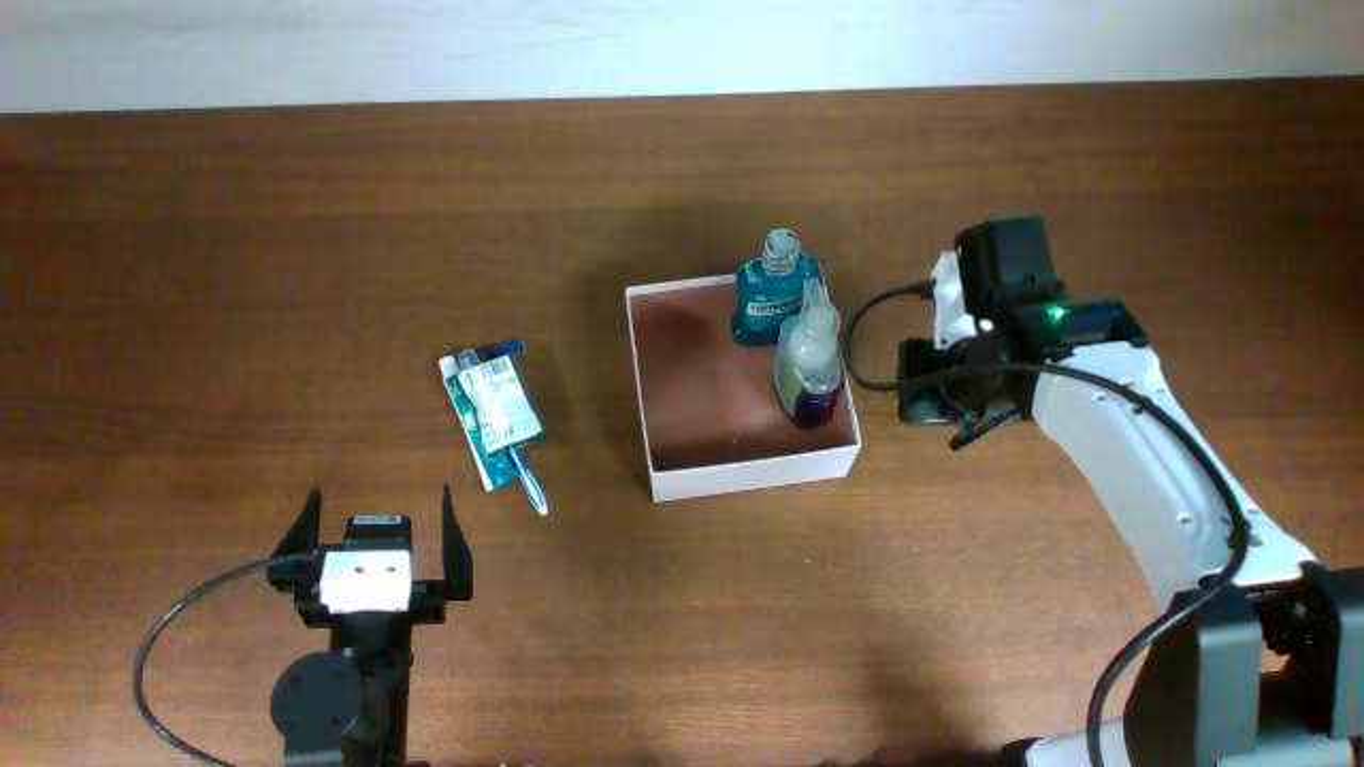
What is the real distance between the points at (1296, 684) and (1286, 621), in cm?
3.1
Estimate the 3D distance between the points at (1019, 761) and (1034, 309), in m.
0.329
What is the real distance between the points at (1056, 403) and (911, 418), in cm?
19.4
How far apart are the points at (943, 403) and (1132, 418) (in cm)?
24.3
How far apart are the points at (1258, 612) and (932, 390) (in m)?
0.338
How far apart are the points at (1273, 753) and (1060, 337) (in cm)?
24.7
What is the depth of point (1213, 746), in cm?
43.7
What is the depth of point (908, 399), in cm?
76.8
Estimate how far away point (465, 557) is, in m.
0.718
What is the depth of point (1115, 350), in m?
0.576
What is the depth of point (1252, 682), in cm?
43.2
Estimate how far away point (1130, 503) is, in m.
0.514
